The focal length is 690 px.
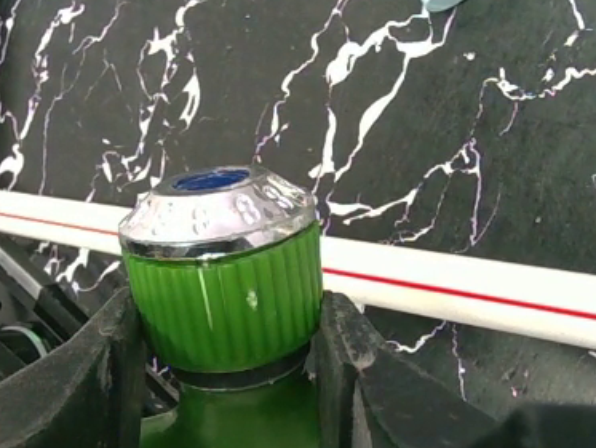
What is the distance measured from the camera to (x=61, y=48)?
0.41 metres

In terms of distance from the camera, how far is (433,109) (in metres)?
0.29

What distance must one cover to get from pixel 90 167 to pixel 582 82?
0.864 feet

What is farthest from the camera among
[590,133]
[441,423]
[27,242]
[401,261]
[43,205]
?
[27,242]

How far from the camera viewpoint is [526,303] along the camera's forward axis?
25.0 cm

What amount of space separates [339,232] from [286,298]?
0.600ft

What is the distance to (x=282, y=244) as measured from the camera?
12.3 centimetres

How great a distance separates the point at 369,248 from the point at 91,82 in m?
0.21

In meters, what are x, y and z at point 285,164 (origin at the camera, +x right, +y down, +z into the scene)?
(-0.006, -0.028, 0.324)

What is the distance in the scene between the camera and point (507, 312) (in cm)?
25.4

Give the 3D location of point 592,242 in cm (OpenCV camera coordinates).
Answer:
(10.6, 0.7, 25.3)

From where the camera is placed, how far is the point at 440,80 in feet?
0.93

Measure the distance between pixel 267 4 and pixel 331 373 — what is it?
25.8 centimetres

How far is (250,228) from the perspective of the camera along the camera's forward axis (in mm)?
120

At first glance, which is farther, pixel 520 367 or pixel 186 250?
pixel 520 367

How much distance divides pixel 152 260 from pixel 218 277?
0.041 ft

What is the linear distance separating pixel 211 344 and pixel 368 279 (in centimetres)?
16.5

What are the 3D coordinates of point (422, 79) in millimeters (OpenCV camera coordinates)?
(51, -60, 289)

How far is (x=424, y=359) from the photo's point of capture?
28.5 cm

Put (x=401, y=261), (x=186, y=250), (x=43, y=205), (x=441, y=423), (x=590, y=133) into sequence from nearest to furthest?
(x=441, y=423), (x=186, y=250), (x=590, y=133), (x=401, y=261), (x=43, y=205)

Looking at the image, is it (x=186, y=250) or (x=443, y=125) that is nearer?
(x=186, y=250)

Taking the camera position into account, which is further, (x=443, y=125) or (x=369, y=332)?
(x=443, y=125)

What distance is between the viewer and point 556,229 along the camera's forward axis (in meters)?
0.26
